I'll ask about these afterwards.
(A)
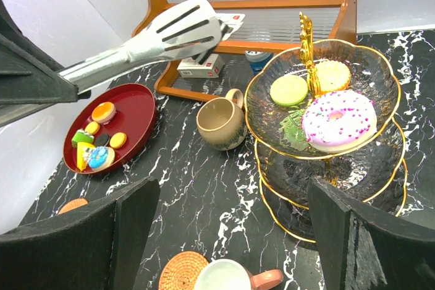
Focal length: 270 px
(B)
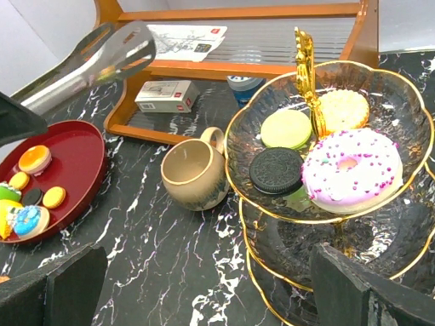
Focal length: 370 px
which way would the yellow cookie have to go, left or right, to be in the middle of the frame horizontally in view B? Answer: right
